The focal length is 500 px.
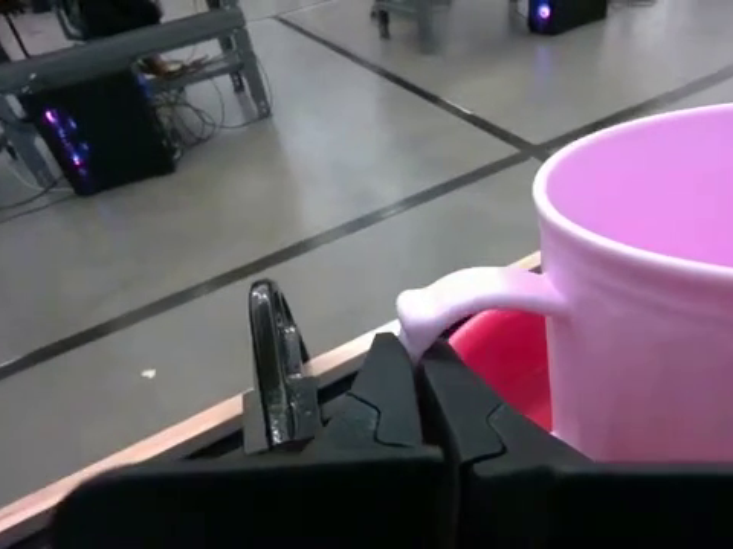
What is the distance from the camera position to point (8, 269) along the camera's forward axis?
2041mm

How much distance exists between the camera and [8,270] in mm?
2031

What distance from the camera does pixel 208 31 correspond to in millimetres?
2348

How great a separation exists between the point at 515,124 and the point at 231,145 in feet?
4.533

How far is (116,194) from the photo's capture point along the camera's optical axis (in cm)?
235.0

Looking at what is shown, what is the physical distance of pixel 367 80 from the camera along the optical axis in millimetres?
2870

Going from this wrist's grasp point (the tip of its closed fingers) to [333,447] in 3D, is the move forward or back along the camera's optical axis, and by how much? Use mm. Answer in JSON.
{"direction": "back", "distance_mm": 48}

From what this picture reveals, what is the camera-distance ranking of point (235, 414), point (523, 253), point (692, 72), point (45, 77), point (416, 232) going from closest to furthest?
point (235, 414)
point (523, 253)
point (416, 232)
point (45, 77)
point (692, 72)

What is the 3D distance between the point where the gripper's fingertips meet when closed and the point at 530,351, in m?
0.086

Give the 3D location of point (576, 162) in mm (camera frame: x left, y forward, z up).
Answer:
(-50, 116, 27)

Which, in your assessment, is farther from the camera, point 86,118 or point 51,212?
point 51,212

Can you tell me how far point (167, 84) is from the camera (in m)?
2.418

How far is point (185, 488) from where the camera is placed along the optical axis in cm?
3.5

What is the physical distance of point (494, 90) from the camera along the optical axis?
2.472 meters

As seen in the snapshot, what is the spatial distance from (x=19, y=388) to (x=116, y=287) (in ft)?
1.436

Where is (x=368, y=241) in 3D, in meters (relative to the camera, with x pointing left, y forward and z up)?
(-0.010, 1.715, 0.113)

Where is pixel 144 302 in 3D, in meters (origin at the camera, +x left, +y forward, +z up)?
(0.760, 1.711, -0.097)

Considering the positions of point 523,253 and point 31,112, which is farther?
point 31,112

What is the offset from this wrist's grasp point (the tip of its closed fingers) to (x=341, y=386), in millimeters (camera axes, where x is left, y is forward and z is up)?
(22, 72, -21)

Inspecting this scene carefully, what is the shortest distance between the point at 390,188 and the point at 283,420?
1.841 metres

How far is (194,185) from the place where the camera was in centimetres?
227.2

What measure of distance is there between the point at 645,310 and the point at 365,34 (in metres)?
3.899

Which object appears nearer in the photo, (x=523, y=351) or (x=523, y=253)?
(x=523, y=351)

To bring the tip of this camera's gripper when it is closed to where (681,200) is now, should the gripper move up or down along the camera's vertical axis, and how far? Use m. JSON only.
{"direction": "up", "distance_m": 0.040}

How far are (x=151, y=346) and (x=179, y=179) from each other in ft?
3.467

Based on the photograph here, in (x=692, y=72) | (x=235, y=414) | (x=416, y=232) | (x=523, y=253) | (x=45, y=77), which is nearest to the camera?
(x=235, y=414)

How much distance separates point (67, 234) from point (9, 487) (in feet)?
3.933
